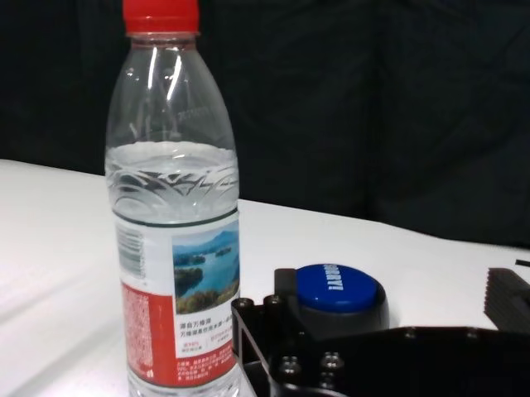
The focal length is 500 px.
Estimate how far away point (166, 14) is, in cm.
21.2
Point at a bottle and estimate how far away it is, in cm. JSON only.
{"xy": [171, 160], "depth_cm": 21.8}
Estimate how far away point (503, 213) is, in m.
0.524
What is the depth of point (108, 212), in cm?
61.0
